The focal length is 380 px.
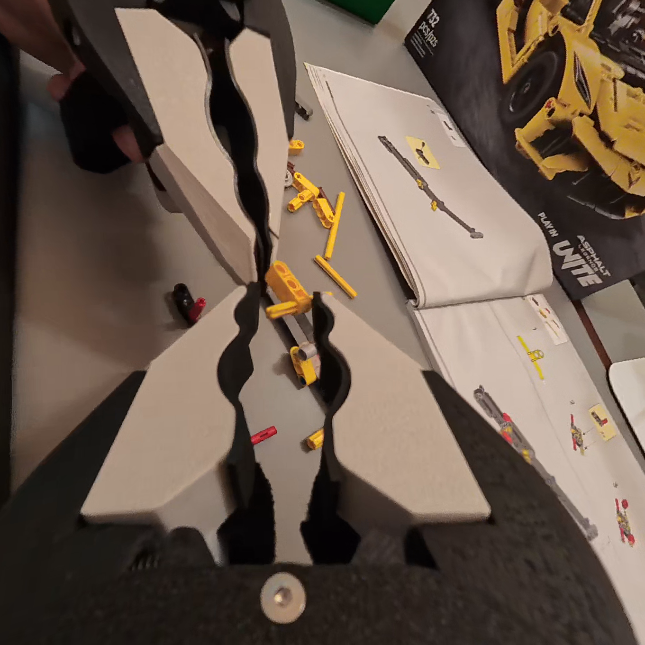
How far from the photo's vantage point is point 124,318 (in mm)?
185

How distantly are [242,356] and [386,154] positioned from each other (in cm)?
32.7

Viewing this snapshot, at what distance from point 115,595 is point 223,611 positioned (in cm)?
1.4

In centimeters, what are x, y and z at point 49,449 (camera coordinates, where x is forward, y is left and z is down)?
(14.6, 11.3, 5.2)

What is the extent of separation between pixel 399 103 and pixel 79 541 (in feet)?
1.58

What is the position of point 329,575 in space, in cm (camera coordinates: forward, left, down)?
(5.1, -0.1, 3.4)

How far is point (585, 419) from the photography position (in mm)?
351

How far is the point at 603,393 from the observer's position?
39.4 centimetres

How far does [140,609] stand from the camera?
4.5 cm

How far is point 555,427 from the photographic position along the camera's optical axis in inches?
12.79

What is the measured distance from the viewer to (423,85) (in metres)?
0.49

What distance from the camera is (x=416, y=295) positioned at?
29.2cm

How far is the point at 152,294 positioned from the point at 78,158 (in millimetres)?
76

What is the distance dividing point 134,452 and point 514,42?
20.68 inches

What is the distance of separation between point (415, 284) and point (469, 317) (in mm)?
68

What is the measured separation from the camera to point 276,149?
15.9 centimetres

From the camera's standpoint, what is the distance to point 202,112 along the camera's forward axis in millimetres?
134

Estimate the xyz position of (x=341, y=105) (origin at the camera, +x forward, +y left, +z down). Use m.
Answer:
(0.372, -0.016, -0.205)
